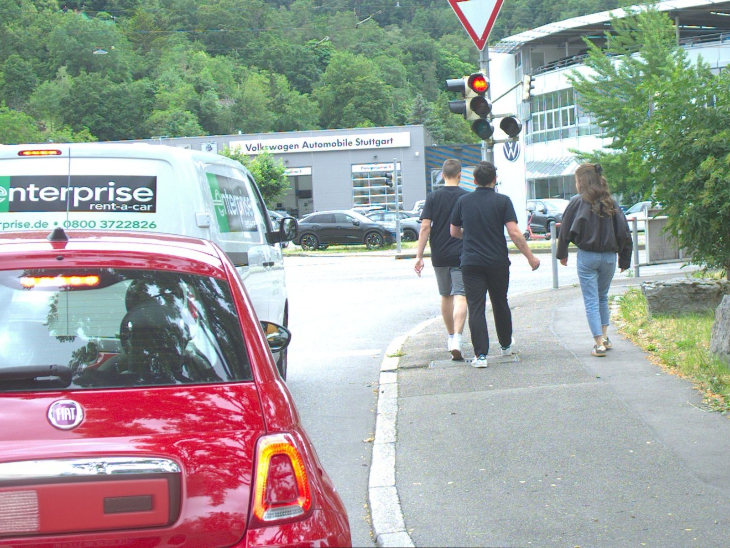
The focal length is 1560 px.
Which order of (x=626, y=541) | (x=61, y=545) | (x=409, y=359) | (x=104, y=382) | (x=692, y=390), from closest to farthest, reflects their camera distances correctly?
(x=61, y=545), (x=104, y=382), (x=626, y=541), (x=692, y=390), (x=409, y=359)

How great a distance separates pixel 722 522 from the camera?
7177 mm

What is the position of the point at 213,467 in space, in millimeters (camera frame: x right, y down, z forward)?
(-407, 515, 4205)

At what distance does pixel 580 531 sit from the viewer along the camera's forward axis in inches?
280

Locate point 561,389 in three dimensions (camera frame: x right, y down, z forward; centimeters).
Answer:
(148, 86, 1174)

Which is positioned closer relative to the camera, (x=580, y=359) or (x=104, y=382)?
(x=104, y=382)

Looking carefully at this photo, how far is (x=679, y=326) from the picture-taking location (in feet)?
49.9

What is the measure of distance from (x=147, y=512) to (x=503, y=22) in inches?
633

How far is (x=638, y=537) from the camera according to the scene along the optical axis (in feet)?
22.7

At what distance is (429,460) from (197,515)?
516 cm

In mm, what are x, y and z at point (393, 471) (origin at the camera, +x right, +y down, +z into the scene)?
(166, 1114, 8901)

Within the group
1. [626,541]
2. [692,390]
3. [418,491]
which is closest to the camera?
[626,541]

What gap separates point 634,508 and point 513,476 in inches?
44.1

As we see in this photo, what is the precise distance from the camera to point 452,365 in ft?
45.0

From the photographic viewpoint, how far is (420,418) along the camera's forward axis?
428 inches

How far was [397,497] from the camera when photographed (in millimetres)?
8082

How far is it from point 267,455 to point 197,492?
10.5 inches

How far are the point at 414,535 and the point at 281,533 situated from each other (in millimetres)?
3085

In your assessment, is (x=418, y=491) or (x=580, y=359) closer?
(x=418, y=491)

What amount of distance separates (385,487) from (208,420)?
4288 mm

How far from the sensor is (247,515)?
4.18 metres

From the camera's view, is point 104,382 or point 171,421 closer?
point 171,421

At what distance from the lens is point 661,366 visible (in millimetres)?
12766
